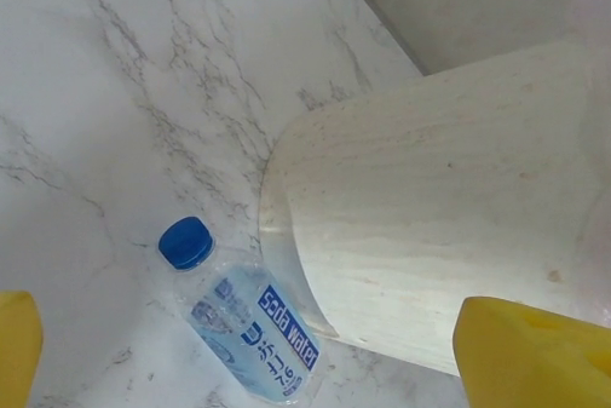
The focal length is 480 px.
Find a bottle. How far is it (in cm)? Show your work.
Position in the image: (232, 300)
Edge pixels: (206, 342), (277, 284)
Apparent size = √((277 - 206)² + (342 - 284)²) = 92 px
True size ≈ 6.1 cm
Depth = focal length · true size / apparent size = 480 · 6.1 / 92 = 31.8 cm
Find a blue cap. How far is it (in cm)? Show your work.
Position in the image: (186, 245)
Edge pixels: (167, 259), (206, 228)
Apparent size = √((206 - 167)² + (259 - 228)²) = 50 px
True size ≈ 3.1 cm
Depth = focal length · true size / apparent size = 480 · 3.1 / 50 = 29.8 cm
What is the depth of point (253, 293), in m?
0.308
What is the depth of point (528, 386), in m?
0.072
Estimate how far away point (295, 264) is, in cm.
36.6
